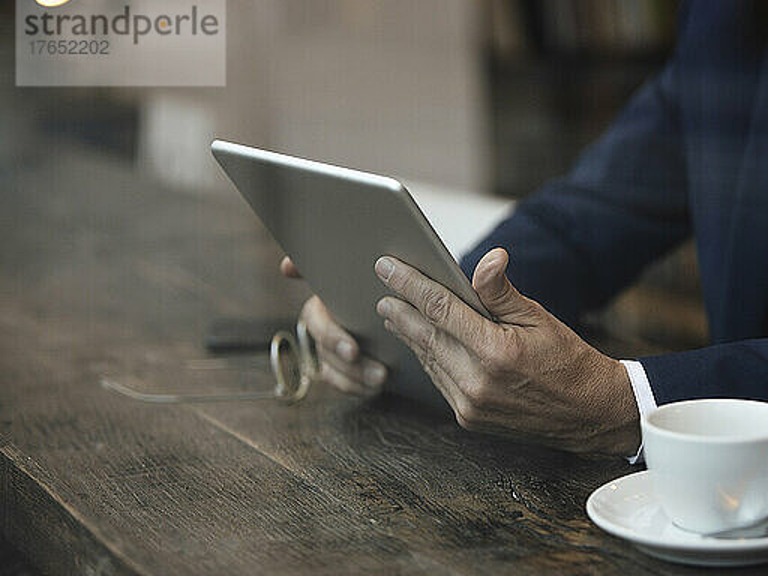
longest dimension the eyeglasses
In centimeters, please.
~16.2cm
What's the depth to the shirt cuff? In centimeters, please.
~115.8cm
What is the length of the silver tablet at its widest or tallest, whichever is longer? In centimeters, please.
~22.6cm
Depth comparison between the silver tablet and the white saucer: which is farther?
the silver tablet
